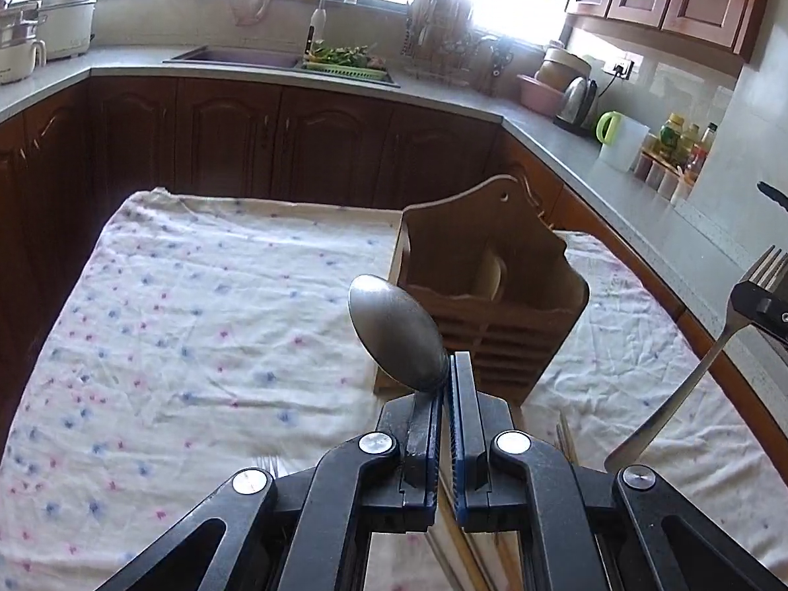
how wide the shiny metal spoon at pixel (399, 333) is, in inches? 0.8 inches
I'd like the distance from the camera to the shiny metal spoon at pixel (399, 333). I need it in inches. 4.1 inches
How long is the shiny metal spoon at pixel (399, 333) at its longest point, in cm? 3.9 centimeters
